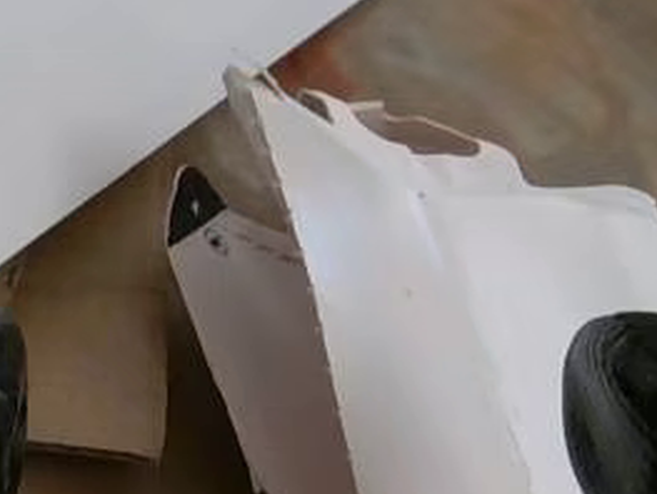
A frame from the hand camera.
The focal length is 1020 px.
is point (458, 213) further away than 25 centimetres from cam No.
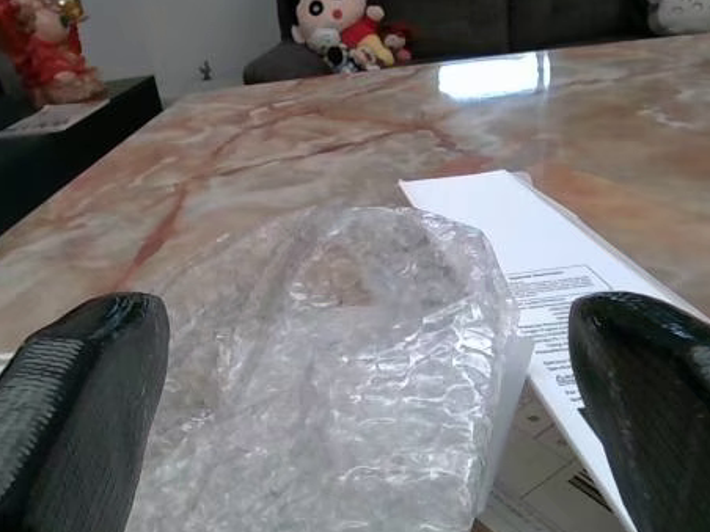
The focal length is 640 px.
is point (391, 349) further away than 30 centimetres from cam No.
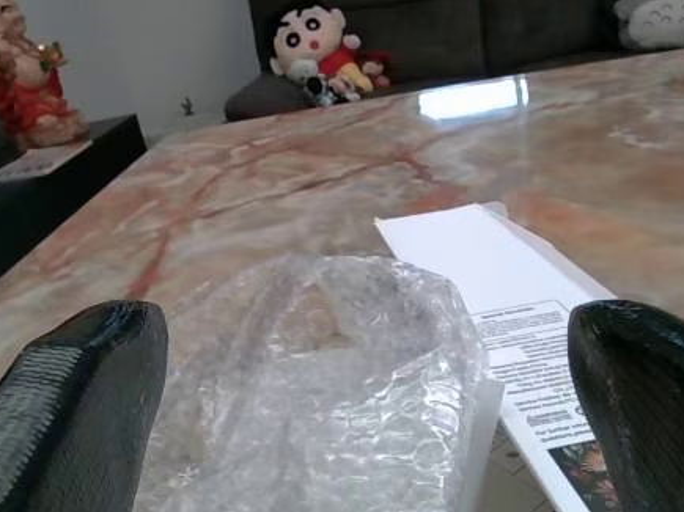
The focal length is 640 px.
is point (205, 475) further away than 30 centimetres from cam No.
